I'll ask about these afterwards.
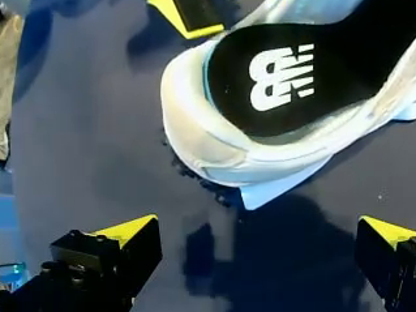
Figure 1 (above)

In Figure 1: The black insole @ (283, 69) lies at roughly thirteen centimetres from the camera.
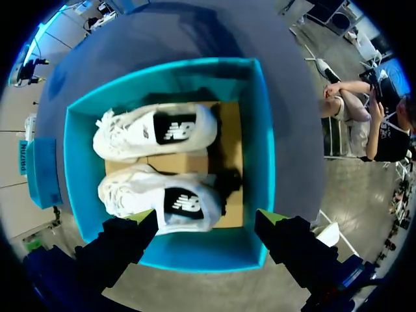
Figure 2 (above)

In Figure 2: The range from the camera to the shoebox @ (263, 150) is sixteen centimetres.
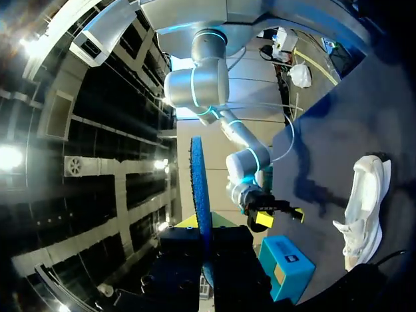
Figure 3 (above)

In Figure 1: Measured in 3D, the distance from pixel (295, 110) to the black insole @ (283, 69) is two centimetres.
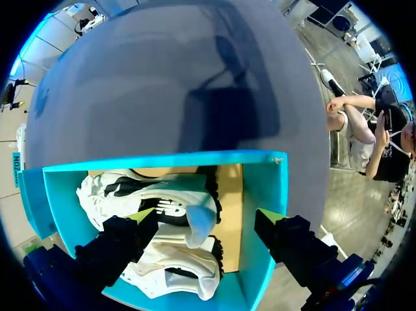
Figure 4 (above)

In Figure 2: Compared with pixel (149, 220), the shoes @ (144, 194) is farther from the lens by ten centimetres.
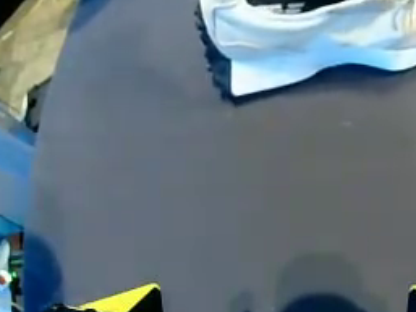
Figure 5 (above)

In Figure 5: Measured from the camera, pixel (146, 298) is ten centimetres away.
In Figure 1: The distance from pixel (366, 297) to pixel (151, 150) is twenty-one centimetres.
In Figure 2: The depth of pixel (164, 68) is fifteen centimetres.
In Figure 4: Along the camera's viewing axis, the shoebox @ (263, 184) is fourteen centimetres out.
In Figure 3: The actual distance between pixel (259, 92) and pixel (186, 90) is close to two hundred twenty-eight centimetres.
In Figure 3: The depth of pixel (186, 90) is thirty-four centimetres.
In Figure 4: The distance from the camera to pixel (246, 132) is twenty-four centimetres.
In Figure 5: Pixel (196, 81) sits thirty-five centimetres from the camera.
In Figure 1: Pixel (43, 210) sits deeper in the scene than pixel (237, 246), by five centimetres.
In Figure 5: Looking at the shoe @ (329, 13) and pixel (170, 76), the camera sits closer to the shoe @ (329, 13).
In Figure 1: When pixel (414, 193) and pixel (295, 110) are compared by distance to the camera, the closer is pixel (295, 110).
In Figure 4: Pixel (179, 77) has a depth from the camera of twenty-three centimetres.
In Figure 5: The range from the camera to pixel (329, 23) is twenty-four centimetres.
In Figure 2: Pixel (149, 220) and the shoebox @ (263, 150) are fifteen centimetres apart.
